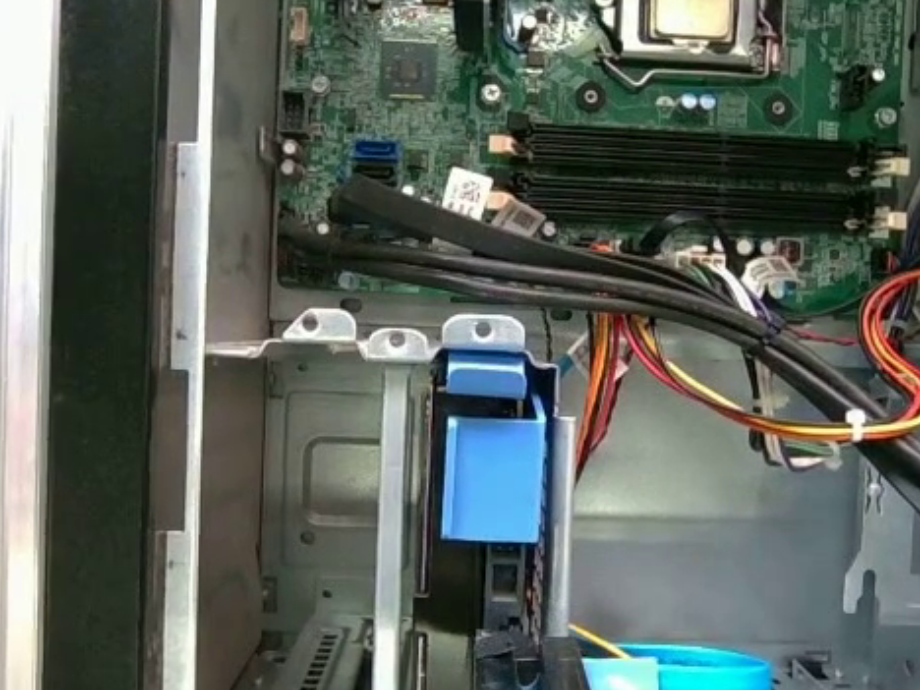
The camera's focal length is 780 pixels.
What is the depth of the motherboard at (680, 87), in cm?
30.9
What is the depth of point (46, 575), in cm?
14.5
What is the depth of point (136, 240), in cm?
14.4
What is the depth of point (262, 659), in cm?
30.4
